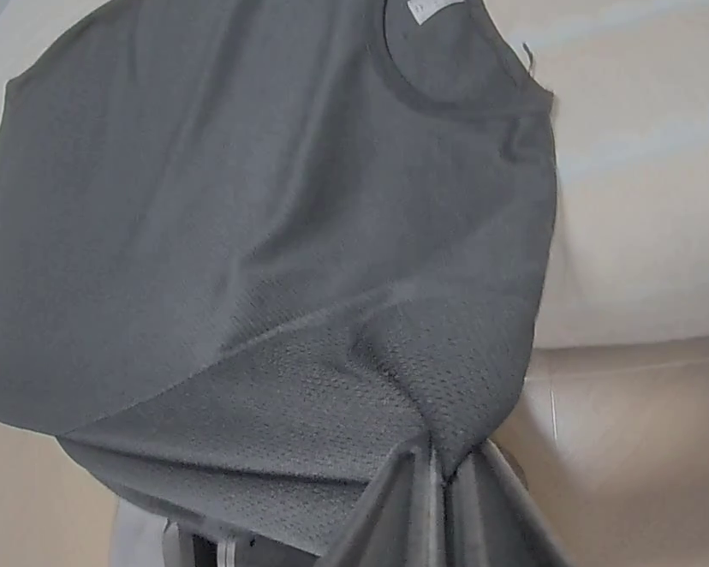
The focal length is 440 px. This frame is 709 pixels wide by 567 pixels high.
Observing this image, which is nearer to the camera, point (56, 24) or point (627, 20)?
point (627, 20)

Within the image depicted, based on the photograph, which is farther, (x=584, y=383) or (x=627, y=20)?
(x=584, y=383)

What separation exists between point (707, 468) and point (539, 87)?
53.0cm

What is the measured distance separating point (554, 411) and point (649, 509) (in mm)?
176

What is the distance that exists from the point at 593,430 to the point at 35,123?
2.485 feet

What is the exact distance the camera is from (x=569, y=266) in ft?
0.592

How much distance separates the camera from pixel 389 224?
20.0cm

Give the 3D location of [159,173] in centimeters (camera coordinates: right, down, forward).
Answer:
(-14.1, -7.4, 30.3)

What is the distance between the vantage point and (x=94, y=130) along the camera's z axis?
0.363 meters

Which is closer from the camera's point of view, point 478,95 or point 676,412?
point 478,95

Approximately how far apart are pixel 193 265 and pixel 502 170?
181mm

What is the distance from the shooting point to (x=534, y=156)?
18.2 centimetres

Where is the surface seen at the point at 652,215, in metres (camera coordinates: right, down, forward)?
(0.126, -0.026, 0.161)

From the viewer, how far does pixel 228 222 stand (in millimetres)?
256

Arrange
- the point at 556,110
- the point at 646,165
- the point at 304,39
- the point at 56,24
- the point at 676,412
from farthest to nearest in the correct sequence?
the point at 56,24, the point at 676,412, the point at 304,39, the point at 556,110, the point at 646,165

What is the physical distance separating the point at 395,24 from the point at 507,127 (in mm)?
105

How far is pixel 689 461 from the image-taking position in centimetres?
44.0

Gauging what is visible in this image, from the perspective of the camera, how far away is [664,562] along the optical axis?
0.429 metres

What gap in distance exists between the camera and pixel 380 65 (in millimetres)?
229

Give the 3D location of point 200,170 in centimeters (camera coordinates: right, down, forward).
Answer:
(-10.2, -7.1, 28.2)

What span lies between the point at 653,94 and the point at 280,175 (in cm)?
19.7

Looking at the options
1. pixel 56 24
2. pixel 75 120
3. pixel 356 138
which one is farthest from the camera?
pixel 56 24

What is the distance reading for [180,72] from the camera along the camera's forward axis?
0.317 meters
